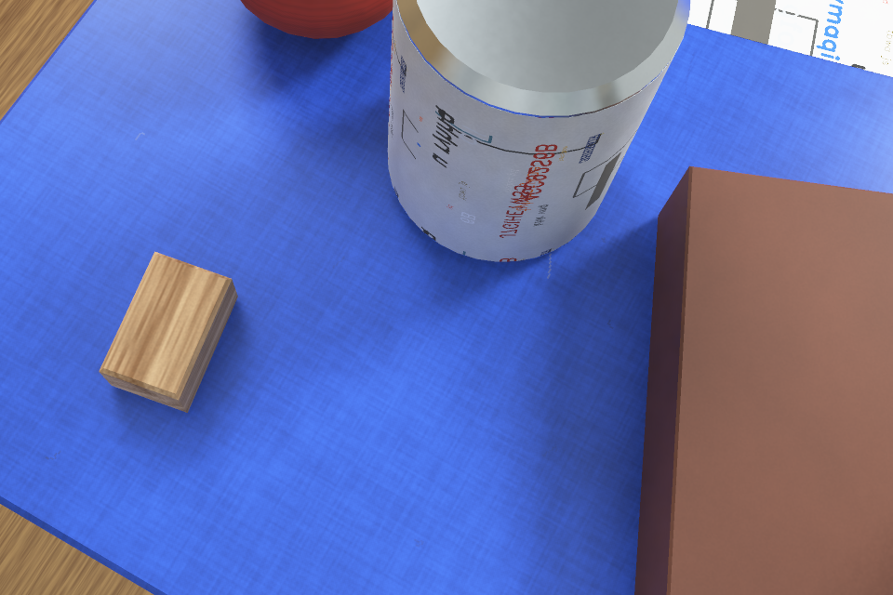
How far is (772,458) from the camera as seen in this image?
31.4 centimetres

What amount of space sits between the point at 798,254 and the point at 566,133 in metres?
0.096

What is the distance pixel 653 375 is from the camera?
13.88 inches

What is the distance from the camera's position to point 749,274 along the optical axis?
330 millimetres

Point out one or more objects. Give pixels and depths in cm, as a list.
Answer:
- can [519, 113]: 26.9 cm

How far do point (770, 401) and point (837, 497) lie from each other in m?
0.031

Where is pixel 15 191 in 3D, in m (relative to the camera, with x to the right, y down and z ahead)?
(-0.140, -0.034, 0.367)

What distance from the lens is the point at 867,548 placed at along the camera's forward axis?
1.009 feet

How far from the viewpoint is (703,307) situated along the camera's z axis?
0.326 meters

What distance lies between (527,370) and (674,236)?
6.2cm

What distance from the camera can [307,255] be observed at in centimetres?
36.7

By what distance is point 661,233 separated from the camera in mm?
368

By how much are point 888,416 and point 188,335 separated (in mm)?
203

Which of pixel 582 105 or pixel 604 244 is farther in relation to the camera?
pixel 604 244

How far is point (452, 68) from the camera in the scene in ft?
0.882

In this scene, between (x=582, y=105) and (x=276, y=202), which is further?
(x=276, y=202)

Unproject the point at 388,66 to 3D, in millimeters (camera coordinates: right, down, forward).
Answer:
(-20, -80, 390)
